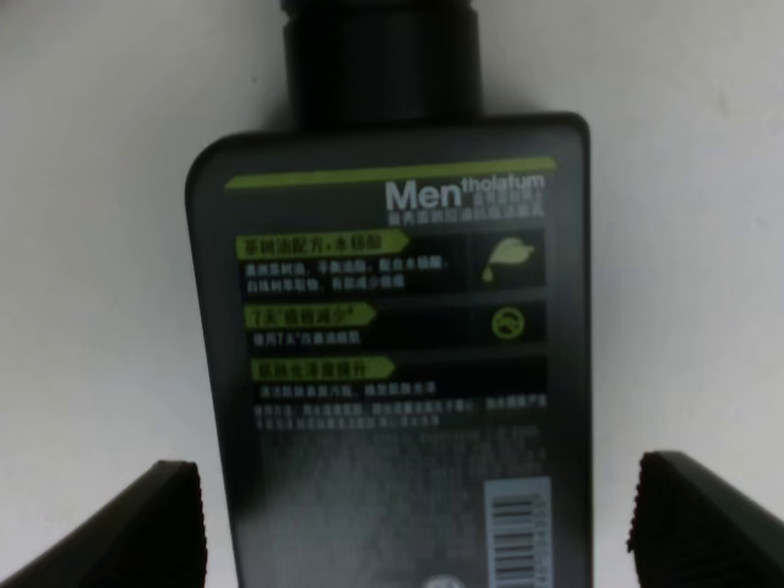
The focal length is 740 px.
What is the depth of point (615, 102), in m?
0.138
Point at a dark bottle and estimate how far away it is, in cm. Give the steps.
Location: (390, 250)
Opposite edges: (199, 295), (588, 292)
Apparent size = sqrt((588 - 199)^2 + (295 - 292)^2) = 389 px
Physical size ≈ 5.9 cm
Depth = focal length * physical size / apparent size = 740 * 5.9 / 389 = 11.2 cm
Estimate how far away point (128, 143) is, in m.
0.144
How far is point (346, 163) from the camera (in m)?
0.107
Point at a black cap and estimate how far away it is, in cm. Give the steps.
Location: (371, 61)
Opposite edges: (288, 64), (478, 56)
Apparent size = sqrt((478 - 288)^2 + (64 - 56)^2) = 190 px
Physical size ≈ 3.0 cm
Depth = focal length * physical size / apparent size = 740 * 3.0 / 190 = 11.7 cm
